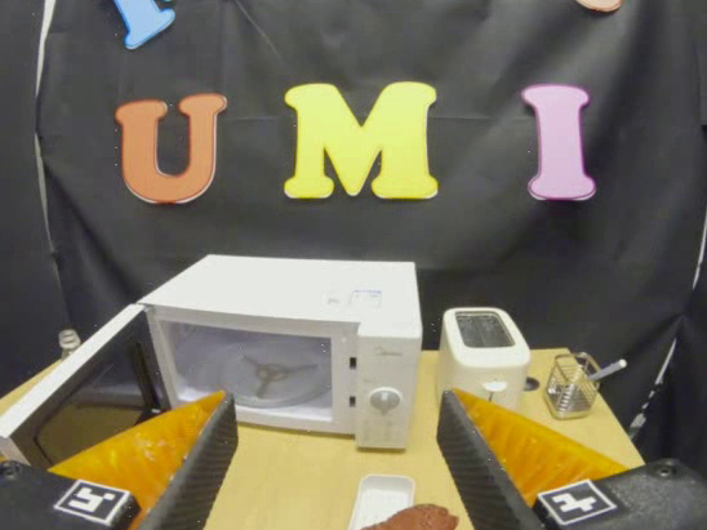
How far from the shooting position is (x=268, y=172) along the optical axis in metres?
0.950

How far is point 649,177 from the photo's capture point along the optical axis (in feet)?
2.656

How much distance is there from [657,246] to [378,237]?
2.412 ft

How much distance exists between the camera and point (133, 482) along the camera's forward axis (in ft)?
0.268

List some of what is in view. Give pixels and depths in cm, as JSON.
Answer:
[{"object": "food", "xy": [405, 528], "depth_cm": 37.2}]

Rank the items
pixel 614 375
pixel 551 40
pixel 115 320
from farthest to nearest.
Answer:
pixel 614 375 > pixel 551 40 > pixel 115 320

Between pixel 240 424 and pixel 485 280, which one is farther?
pixel 485 280

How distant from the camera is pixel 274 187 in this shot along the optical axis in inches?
37.83

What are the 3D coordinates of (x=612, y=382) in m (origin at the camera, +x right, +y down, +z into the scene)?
(0.751, 0.395, 0.980)

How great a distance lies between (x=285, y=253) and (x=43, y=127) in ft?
2.830

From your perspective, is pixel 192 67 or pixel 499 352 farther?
pixel 192 67

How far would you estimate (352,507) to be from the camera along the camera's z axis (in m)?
0.468

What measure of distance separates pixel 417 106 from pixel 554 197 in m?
0.402

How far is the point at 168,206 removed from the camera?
980 millimetres

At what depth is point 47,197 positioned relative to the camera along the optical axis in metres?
0.936

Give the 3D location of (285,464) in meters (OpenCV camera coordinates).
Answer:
(-0.096, 0.344, 0.553)

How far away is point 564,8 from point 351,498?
122.5 centimetres

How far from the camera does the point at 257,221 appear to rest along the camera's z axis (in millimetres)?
982
